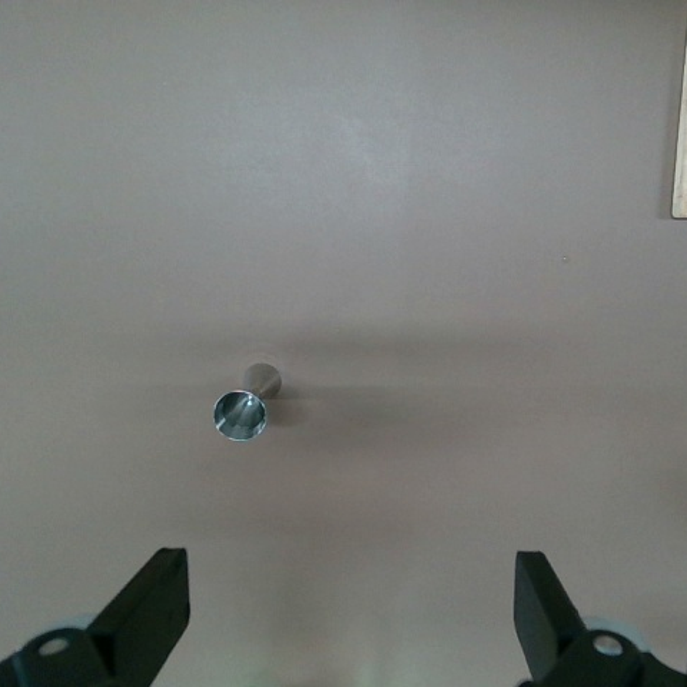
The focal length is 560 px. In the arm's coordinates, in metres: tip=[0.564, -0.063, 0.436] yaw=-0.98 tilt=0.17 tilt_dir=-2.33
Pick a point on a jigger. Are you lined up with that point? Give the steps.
Jigger: at (236, 414)
Where the gripper would land: (364, 304)
Error right in the picture ≈ -0.128 m
Error up in the picture ≈ -0.094 m
Picture right, in the arm's axes = (cos(yaw), sin(yaw)) = (cos(-0.98), sin(-0.98)) = (0.557, -0.830)
Picture up, in the arm's axes = (-sin(yaw), cos(yaw)) = (0.830, 0.557)
Move = error right * picture right + error up * picture up = -0.128 * (0.557, -0.830) + (-0.094) * (0.830, 0.557) = (-0.149, 0.054) m
New position = tip + move = (0.564, -0.063) + (-0.149, 0.054) = (0.415, -0.009) m
Distance to move = sqrt((-0.149)^2 + 0.054^2) = 0.158 m
Lined up (within 0.02 m)? 0.158 >= 0.02, so no
